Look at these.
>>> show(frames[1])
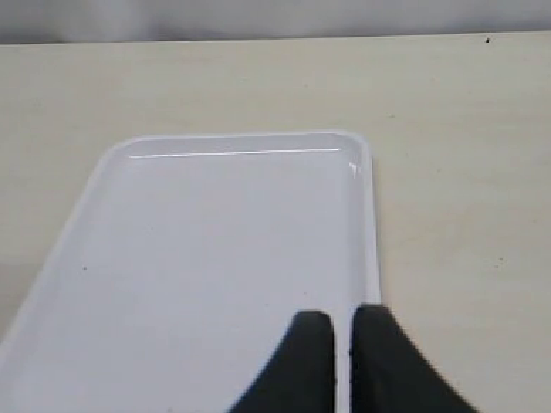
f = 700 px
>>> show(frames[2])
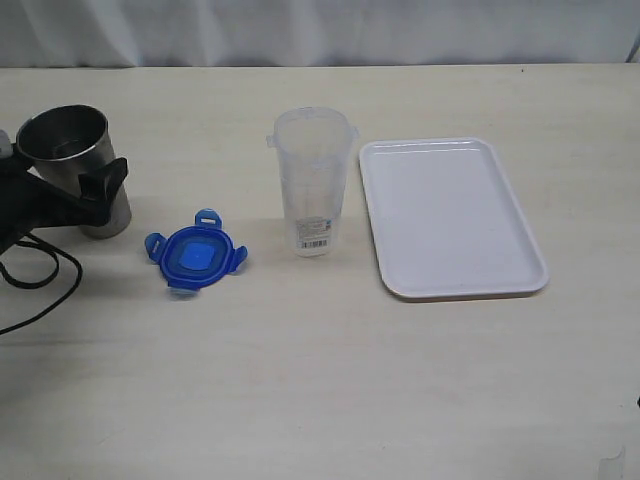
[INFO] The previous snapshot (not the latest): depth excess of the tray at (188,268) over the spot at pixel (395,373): 12.9 in
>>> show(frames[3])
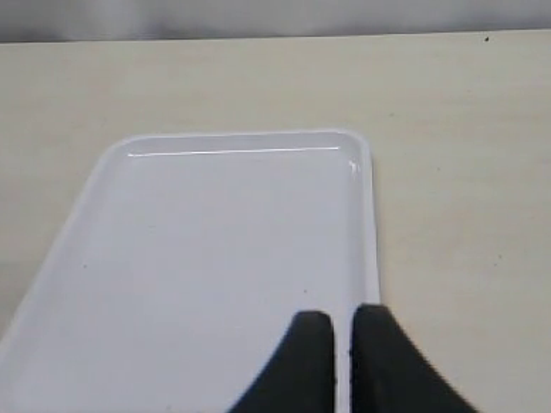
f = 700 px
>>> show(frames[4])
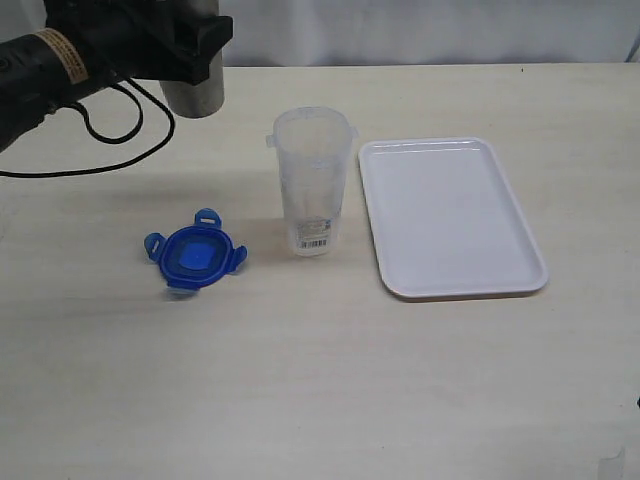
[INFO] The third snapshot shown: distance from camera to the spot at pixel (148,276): 16.3 in
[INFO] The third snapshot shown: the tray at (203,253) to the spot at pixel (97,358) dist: 3.6 in
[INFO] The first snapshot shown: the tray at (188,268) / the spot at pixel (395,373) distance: 13.2 in
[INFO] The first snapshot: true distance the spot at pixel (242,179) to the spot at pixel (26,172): 6.2 in
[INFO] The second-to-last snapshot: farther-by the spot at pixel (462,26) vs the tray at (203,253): 10.0 in
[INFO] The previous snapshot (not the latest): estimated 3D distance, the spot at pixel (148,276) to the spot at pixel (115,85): 10.4 in
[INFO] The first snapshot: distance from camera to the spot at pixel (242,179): 19.3 in
